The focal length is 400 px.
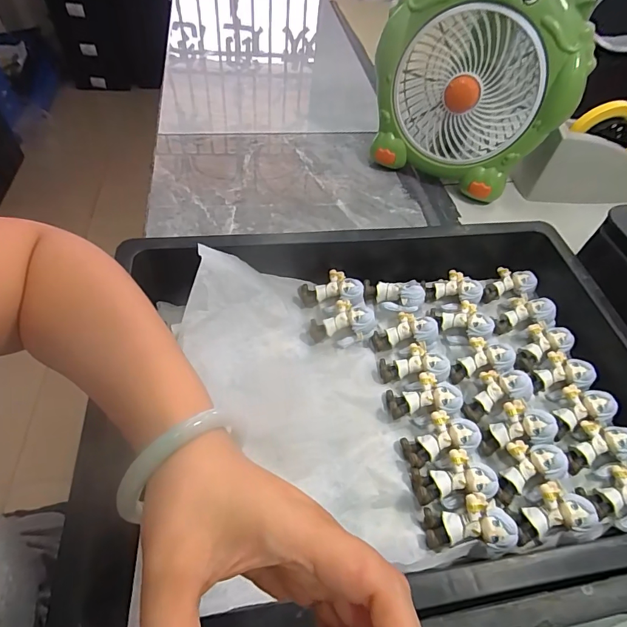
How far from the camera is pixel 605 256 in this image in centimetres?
42.9

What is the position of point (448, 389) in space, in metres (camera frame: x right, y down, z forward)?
(0.116, 0.065, 0.342)

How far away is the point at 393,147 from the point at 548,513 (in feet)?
1.622

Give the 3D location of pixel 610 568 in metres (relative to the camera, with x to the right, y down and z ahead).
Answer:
(0.179, 0.154, 0.241)

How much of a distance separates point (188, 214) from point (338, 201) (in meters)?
0.208

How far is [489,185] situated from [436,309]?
25.4cm

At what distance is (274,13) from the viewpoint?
7.749 ft

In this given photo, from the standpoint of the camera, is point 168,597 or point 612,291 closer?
point 168,597

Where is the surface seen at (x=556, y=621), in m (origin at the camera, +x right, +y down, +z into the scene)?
(0.136, 0.173, 0.225)

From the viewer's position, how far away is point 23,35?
198.2 cm

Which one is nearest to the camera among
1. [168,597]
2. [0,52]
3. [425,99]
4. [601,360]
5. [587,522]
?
[168,597]

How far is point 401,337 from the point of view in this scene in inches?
15.35

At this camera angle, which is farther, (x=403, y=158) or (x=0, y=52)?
(x=0, y=52)

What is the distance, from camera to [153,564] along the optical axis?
135 millimetres

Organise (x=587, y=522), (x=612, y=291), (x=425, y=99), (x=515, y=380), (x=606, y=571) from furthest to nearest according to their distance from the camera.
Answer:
(x=425, y=99)
(x=612, y=291)
(x=515, y=380)
(x=587, y=522)
(x=606, y=571)

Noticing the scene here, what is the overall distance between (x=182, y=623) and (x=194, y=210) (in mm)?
485

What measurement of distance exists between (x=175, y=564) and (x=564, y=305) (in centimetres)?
42.3

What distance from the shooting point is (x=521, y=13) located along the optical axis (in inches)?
17.37

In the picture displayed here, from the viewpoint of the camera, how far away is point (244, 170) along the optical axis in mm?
602

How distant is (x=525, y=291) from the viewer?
43.0 centimetres

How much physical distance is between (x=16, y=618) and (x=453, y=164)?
2.044 ft

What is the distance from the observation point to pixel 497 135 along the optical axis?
21.09 inches

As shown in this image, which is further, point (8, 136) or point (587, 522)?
point (8, 136)
